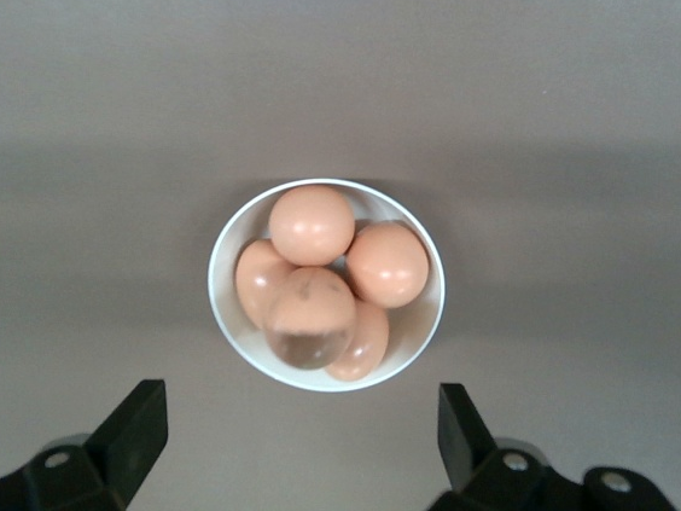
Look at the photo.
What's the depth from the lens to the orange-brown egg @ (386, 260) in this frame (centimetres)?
22.5
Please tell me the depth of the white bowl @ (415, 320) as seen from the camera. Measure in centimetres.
24.9
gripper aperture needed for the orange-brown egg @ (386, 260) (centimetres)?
3.8
